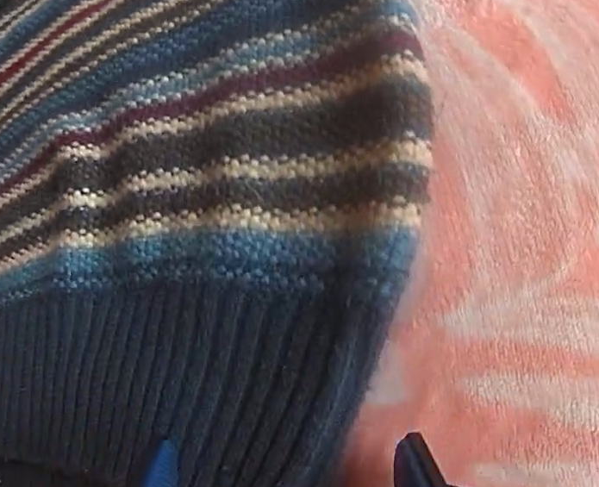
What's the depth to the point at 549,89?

14.0 centimetres.

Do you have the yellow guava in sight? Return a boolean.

False

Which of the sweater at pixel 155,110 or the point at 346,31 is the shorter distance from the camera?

The point at 346,31.

